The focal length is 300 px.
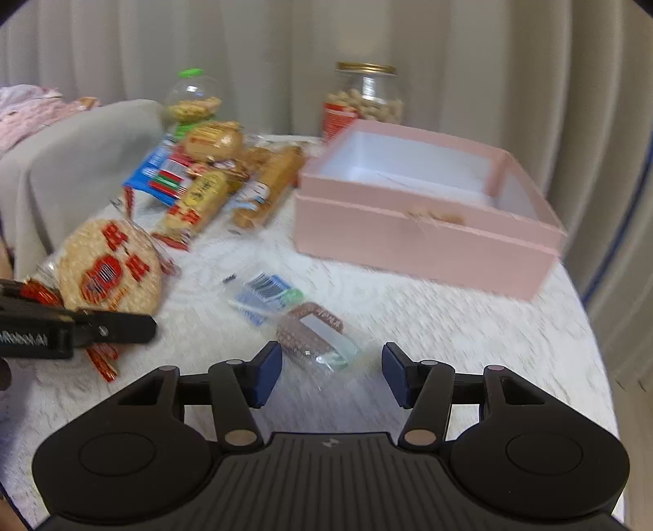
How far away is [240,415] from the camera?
0.06m

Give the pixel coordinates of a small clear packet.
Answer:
[314,334]

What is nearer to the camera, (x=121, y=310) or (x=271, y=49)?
(x=121, y=310)

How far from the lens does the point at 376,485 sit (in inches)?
1.72

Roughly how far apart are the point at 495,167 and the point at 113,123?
19.26 inches

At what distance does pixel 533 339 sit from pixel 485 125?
39.3 cm

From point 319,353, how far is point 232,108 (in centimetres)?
50.6

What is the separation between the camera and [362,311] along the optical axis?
0.19 m

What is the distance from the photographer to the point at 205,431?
11.8 centimetres

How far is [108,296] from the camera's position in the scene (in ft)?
0.53

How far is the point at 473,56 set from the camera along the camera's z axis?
1.115 ft

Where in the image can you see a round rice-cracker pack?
(108, 266)

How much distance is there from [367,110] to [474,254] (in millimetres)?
270

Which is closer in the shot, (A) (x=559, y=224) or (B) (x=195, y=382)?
(B) (x=195, y=382)

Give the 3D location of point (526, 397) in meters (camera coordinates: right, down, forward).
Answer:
(0.057, 0.035, 0.068)

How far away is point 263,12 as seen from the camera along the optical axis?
37.3cm

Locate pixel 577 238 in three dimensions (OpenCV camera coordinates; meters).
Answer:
(0.447, -0.061, 0.406)

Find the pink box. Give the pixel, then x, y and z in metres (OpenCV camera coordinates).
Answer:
[424, 241], at (0.066, -0.021, 0.198)

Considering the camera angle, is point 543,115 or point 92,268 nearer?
point 92,268

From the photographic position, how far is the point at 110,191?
0.33 m
